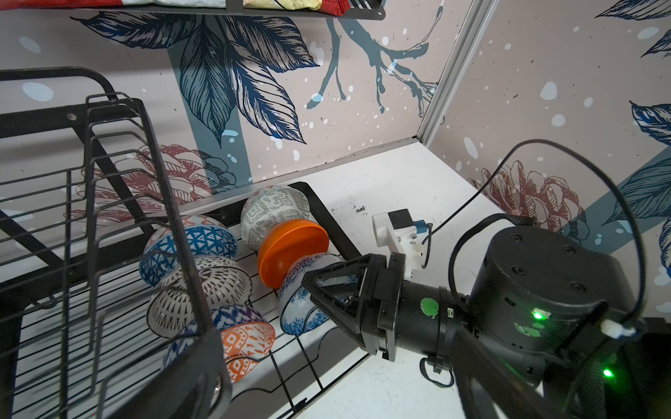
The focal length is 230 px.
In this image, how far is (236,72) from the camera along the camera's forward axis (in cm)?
40.0

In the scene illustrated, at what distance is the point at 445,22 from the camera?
1.815ft

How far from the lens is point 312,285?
239mm

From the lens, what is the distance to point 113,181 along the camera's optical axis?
0.263 m

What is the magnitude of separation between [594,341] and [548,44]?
59.0cm

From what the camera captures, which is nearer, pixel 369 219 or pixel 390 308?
pixel 390 308

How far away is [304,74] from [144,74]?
0.850 feet

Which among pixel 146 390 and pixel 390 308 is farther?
pixel 390 308

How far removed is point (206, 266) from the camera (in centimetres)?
26.9

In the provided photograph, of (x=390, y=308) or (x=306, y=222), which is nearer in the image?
(x=390, y=308)

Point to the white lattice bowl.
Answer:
[207, 289]

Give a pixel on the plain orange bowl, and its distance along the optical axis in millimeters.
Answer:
(293,250), 359 millimeters

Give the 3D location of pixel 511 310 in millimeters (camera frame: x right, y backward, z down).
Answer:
(109, -144, 61)

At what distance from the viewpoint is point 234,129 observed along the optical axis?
0.458m

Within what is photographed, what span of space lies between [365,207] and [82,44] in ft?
1.596

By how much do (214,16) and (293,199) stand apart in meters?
0.277

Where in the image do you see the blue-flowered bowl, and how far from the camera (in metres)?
[292, 304], 0.285 metres

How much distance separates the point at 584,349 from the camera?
142mm

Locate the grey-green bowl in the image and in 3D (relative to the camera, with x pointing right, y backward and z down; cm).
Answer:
(276,210), at (-10.6, -43.2, 0.9)

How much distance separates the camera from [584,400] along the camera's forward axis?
0.477 feet

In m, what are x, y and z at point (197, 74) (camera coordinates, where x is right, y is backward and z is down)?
(-0.216, -0.373, -0.193)

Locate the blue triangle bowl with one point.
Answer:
(189, 247)

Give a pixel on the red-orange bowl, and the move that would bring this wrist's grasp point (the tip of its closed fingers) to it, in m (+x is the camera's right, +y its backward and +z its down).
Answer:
(246,341), offset (-0.095, -0.160, 0.088)
